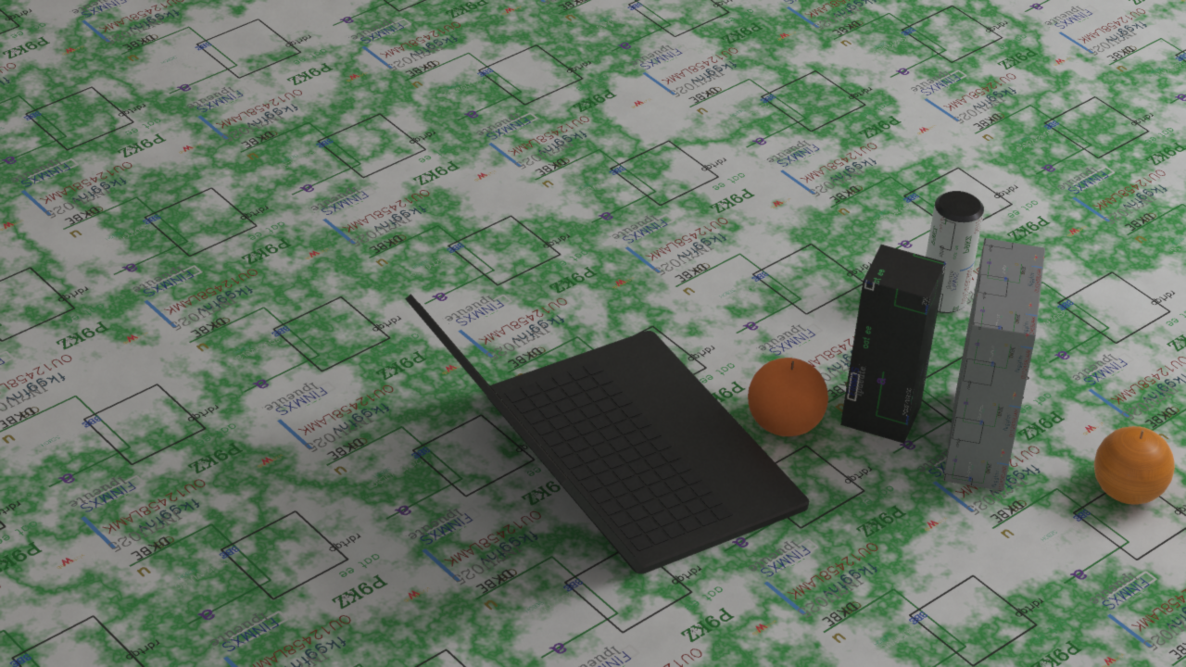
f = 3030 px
How far back from the lens is the laptop at x=641, y=448?
Options: 3.09 m | 2.01 m | 4.74 m
=> 3.09 m
What depth would a depth sensor at the camera report for the box at x=892, y=343?
Options: 1.90 m | 3.07 m
=> 3.07 m
How do the point at x=929, y=589 and the point at x=926, y=200 compare, which is closer to the camera?
Options: the point at x=926, y=200 | the point at x=929, y=589
=> the point at x=929, y=589
What depth does the camera see the can at x=955, y=245 at?
Options: 3.24 m | 5.49 m
=> 3.24 m
what is distance of the point at x=516, y=564 to the camera
Options: 1.77 m | 2.97 m
=> 2.97 m
What's the range from the camera to the point at x=948, y=230?
Options: 3.23 m | 2.09 m
=> 3.23 m
Estimate the distance that separates the can at x=955, y=245 and the laptop at x=641, y=448.
Options: 0.23 m | 0.43 m | 0.13 m
=> 0.43 m
